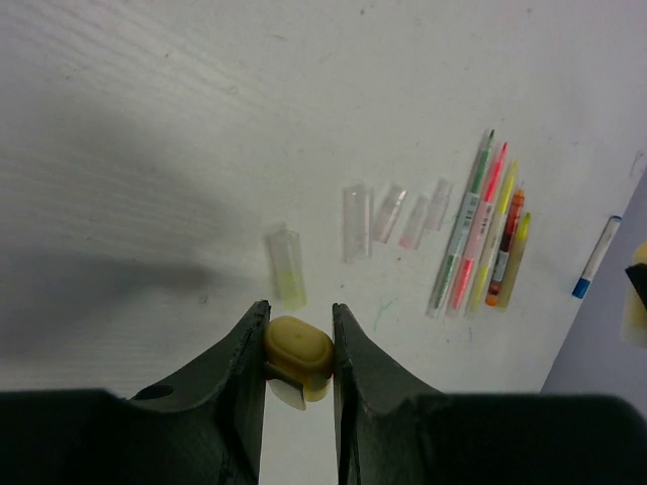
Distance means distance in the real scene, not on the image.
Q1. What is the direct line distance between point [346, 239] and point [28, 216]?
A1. Approximately 14.0 centimeters.

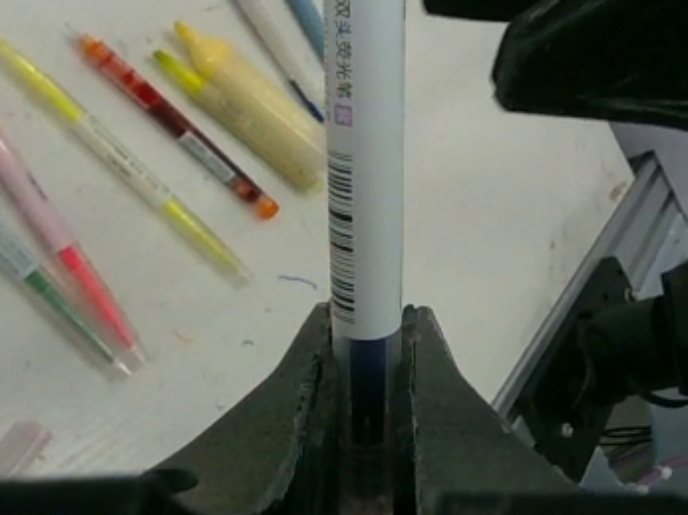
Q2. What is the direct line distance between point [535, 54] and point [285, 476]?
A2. Approximately 6.9 centimeters.

